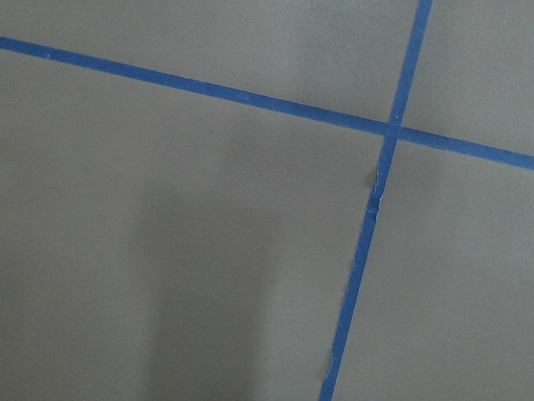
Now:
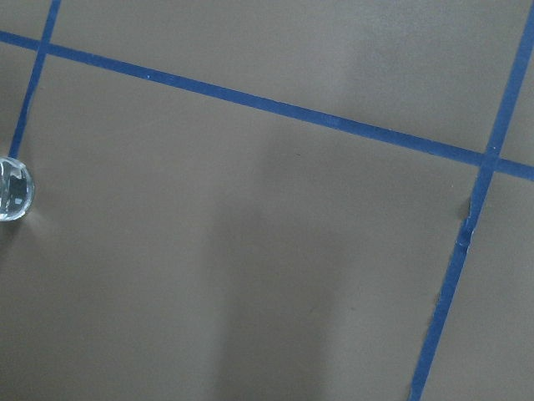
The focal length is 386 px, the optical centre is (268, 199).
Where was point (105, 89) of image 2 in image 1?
[1, 71]
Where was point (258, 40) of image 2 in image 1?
[163, 15]
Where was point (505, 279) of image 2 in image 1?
[412, 241]
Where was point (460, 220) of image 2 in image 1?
[368, 189]
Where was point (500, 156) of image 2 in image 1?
[402, 125]
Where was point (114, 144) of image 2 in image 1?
[15, 130]
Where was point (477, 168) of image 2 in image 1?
[382, 137]
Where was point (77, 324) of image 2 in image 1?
out of view
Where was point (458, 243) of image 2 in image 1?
[368, 210]
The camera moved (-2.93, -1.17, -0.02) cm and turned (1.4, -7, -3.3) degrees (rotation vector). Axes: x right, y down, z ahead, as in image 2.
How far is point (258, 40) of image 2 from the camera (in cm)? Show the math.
Match in image 1: (163, 15)
Lens distortion: small
Without the rotation = (163, 15) rotated by (-1.4, 7, 3.3) degrees = (223, 26)
Disparity in x = 223 - 258 = -35 px
Pixels from centre = 223 - 268 = -45 px
Depth = (focal length * move right - pixels from centre * move ahead) / disparity = (386 * (-2.93) - (-45) * (-0.02)) / (-35) = (-1130.98 - 0.9) / (-35) = -1131.88 / (-35) = 32.3 cm
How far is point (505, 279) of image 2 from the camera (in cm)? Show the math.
Match in image 1: (412, 241)
Lens distortion: small
Without the rotation = (412, 241) rotated by (-1.4, 7, 3.3) degrees = (466, 263)
Disparity in x = 466 - 505 = -39 px
Pixels from centre = 466 - 268 = 198 px
Depth = (focal length * move right - pixels from centre * move ahead) / disparity = (386 * (-2.93) - 198 * (-0.02)) / (-39) = (-1130.98 - (-3.96)) / (-39) = -1127.02 / (-39) = 28.9 cm
